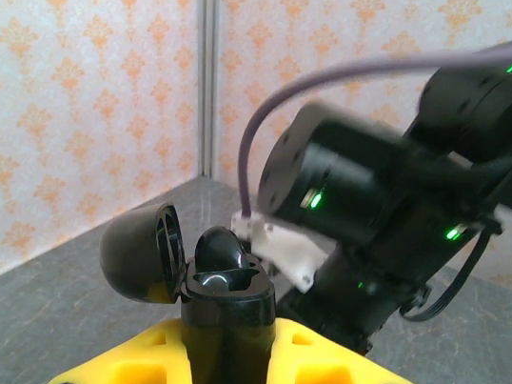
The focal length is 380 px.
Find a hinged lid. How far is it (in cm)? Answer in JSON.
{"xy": [138, 256], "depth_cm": 7.2}
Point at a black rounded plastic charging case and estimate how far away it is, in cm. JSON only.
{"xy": [226, 294], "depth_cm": 7.3}
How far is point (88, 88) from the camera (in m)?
0.665
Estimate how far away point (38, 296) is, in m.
0.566
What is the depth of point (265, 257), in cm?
28.6
